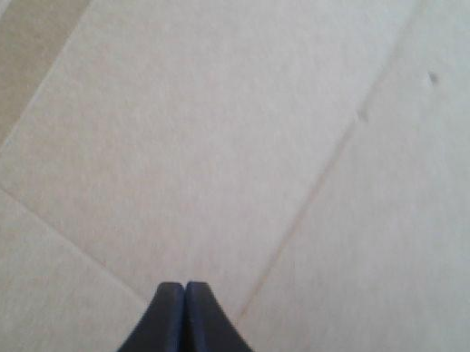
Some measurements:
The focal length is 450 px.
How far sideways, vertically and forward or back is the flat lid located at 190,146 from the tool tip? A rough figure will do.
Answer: right: 0 inches, then up: 0 inches, then forward: 6 inches
